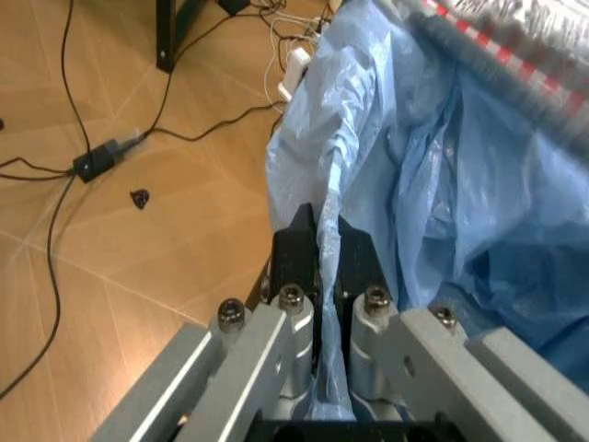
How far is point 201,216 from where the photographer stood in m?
0.94

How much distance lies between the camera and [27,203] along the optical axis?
782 millimetres

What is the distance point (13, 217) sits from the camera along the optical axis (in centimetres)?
75.7

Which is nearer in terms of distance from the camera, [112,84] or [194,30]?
[112,84]

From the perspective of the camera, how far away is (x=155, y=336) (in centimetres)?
76.0

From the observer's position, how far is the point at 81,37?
107.3 centimetres

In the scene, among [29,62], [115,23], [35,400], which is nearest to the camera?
[35,400]

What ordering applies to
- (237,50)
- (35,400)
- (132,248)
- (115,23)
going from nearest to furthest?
(35,400) < (132,248) < (115,23) < (237,50)

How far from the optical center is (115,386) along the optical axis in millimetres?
688

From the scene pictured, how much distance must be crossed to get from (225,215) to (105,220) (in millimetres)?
339

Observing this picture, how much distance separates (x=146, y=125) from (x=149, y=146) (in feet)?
0.23

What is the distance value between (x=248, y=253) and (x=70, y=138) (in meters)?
0.60

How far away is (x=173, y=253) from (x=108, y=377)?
28.0 centimetres

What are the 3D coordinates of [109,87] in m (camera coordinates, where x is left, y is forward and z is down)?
(0.634, 1.024, -0.354)

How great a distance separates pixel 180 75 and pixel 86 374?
849mm

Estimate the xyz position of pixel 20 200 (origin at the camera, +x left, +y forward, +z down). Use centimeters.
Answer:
(72.0, 78.1, -4.5)

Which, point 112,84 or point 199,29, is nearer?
point 112,84

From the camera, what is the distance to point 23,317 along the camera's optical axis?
0.68 metres

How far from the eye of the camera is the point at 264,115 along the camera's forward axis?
123.3cm

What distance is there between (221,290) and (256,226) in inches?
8.33

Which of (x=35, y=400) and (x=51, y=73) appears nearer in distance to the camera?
(x=35, y=400)

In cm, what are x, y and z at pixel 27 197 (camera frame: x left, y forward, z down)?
(71.1, 78.9, -5.1)

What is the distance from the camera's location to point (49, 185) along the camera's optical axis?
821 millimetres
